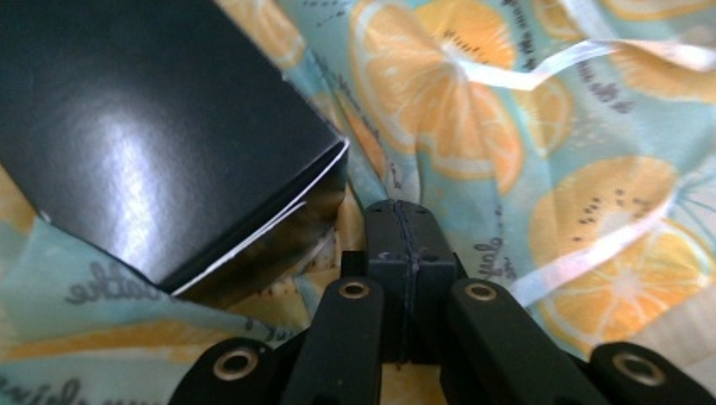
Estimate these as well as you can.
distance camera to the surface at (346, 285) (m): 0.070
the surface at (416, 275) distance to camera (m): 0.073
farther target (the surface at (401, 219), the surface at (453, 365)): surface at (401, 219)
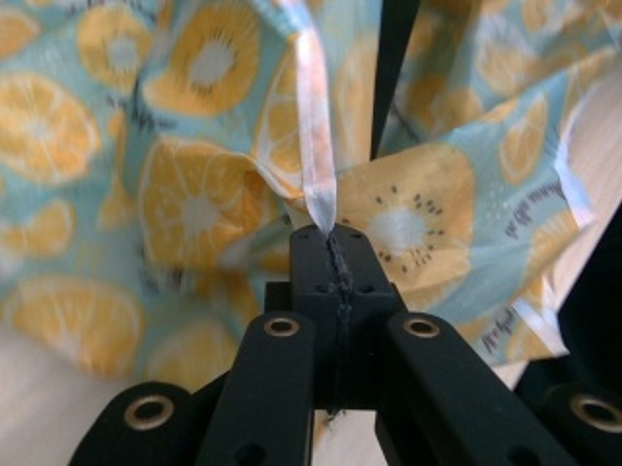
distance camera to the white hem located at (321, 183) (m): 0.110
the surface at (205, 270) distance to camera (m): 0.147
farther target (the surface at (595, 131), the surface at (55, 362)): surface at (595, 131)
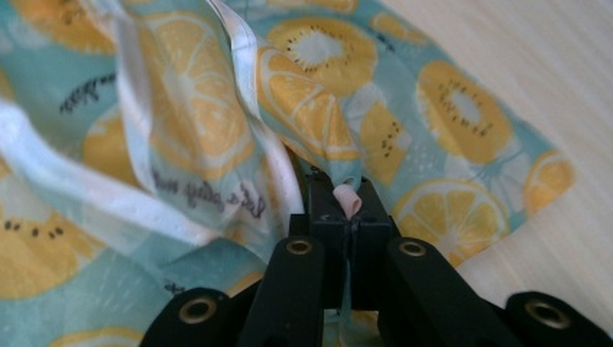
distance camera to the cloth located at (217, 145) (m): 0.119
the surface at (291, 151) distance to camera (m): 0.123
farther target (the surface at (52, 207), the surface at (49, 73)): surface at (49, 73)
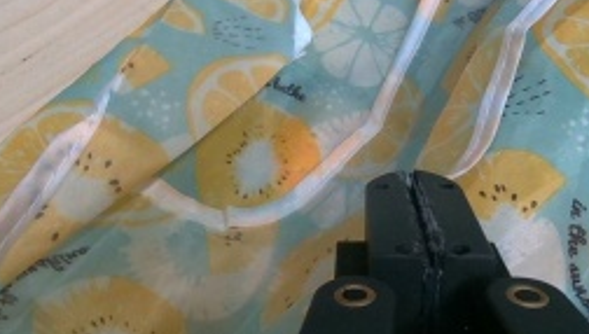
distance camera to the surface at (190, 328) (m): 0.158
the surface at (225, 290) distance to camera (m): 0.166
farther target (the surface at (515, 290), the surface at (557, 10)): surface at (557, 10)
